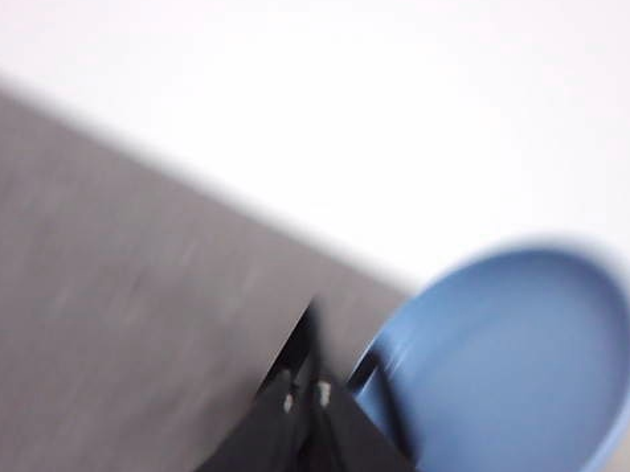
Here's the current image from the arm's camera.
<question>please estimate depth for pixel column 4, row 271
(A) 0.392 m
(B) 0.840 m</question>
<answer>A</answer>
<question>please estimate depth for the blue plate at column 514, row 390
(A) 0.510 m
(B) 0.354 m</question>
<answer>B</answer>
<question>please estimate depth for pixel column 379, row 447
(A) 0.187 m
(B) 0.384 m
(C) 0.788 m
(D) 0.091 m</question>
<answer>D</answer>
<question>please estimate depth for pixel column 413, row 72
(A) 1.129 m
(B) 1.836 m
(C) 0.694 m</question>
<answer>C</answer>
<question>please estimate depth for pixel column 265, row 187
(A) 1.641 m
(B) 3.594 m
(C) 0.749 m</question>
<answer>C</answer>
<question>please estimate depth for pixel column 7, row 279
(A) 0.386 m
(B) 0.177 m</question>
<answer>A</answer>
